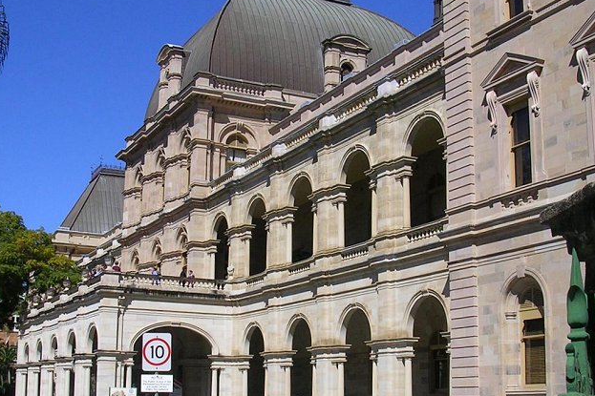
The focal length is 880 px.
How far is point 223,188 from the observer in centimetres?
4329

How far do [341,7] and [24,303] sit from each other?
88.0 feet

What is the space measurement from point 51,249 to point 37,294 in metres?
3.24

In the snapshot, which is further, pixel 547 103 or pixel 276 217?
pixel 276 217

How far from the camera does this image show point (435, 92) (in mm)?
28054

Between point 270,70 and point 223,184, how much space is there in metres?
9.11

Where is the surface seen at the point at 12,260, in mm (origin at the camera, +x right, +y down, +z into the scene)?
(-16264, 3548, 50056)

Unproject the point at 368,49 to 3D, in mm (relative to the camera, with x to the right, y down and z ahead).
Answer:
(3608, -7605, 44891)

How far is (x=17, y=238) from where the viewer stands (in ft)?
169

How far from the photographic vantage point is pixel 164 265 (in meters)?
48.1

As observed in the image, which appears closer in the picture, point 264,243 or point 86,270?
point 264,243

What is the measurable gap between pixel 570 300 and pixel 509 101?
2024cm

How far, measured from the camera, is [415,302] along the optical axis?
28324 mm

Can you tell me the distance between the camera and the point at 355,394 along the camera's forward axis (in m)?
35.7

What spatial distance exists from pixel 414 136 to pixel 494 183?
21.3 ft

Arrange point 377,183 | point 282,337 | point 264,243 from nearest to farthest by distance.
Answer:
1. point 377,183
2. point 282,337
3. point 264,243

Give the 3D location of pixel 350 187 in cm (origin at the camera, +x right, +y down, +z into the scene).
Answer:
(230, -45, 3767)

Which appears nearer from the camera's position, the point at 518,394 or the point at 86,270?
the point at 518,394

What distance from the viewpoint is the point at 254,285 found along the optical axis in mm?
40166

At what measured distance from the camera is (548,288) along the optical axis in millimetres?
21358

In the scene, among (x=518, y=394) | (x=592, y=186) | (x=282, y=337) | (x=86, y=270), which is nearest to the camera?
(x=592, y=186)

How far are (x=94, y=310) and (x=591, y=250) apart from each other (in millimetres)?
37713

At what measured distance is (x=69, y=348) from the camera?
148 ft
